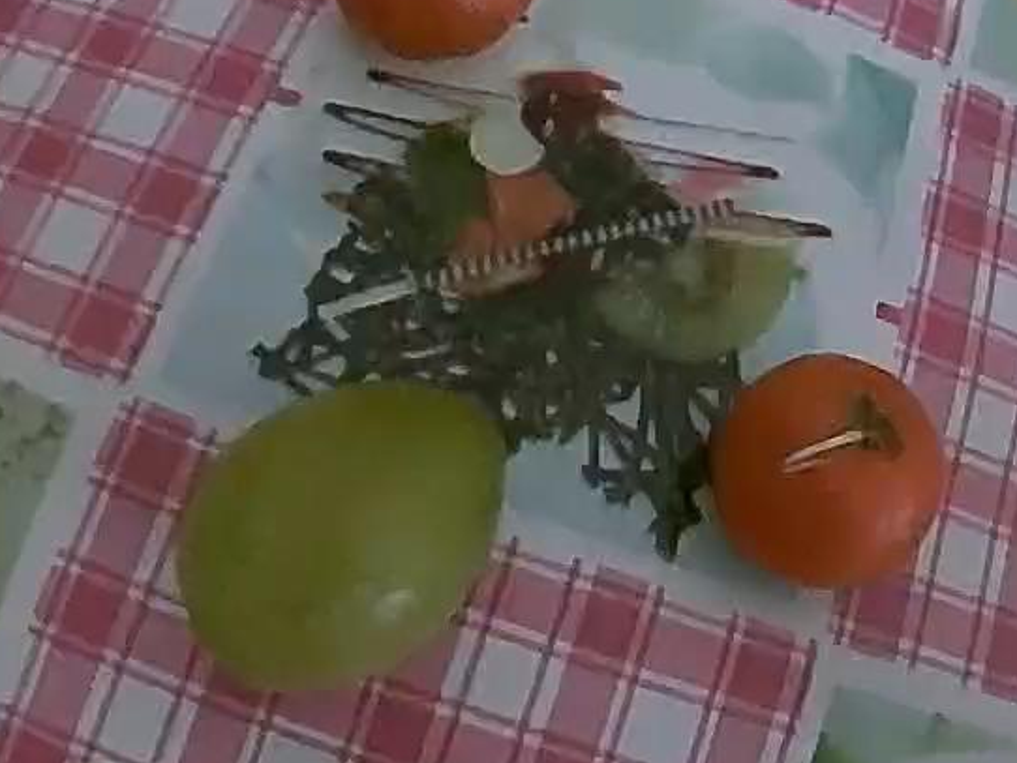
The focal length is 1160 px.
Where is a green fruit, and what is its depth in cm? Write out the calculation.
Location: (342, 531)
Edge pixels: (179, 548), (497, 521)
Apparent span = √((497 − 179)² + (548 − 521)²) = 319 px
Actual span ≈ 4.4 cm
Distance = focal length × actual span ÷ apparent span = 1160 × 4.4 ÷ 319 = 16.0 cm
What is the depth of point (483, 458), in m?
0.162
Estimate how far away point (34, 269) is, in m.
0.181
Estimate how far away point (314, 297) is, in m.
0.189
